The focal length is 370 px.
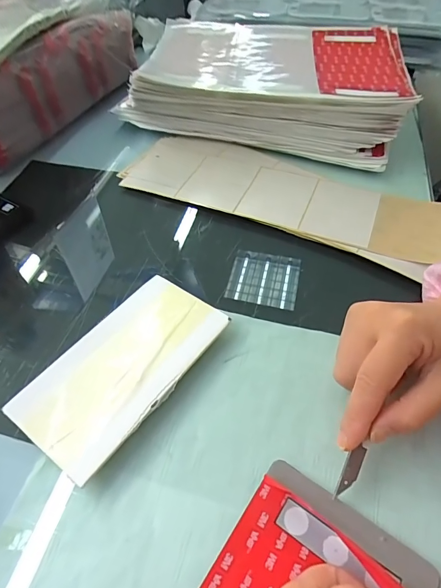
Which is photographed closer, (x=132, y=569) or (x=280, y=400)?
(x=132, y=569)

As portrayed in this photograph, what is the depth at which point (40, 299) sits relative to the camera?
53.92 inches

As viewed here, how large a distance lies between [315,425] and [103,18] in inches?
22.74

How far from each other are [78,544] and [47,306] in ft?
4.226

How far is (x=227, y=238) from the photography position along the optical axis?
36.5cm

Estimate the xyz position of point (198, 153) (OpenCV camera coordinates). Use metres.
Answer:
(-0.027, -0.172, 0.457)

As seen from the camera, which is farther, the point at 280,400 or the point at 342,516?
the point at 280,400

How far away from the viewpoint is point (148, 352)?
27.4 centimetres

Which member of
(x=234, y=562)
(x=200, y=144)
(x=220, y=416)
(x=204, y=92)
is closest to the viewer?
(x=234, y=562)

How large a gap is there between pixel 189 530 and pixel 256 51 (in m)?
0.530

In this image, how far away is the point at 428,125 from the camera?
1.148 meters

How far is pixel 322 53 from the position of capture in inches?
18.71

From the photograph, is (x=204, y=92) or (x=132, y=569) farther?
(x=204, y=92)

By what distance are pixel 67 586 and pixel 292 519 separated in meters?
0.127

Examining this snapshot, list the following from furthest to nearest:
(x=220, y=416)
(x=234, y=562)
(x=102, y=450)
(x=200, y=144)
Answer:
(x=200, y=144) → (x=220, y=416) → (x=102, y=450) → (x=234, y=562)

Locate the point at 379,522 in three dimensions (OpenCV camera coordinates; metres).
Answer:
(0.093, 0.134, 0.218)

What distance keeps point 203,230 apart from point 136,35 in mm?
541

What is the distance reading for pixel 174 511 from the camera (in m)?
0.223

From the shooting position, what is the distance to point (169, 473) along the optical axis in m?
0.237

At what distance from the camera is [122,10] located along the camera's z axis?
0.516 meters

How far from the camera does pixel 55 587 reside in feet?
0.652

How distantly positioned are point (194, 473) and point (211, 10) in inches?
27.80

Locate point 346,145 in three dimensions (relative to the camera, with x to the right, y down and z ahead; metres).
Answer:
(0.143, -0.170, 0.424)
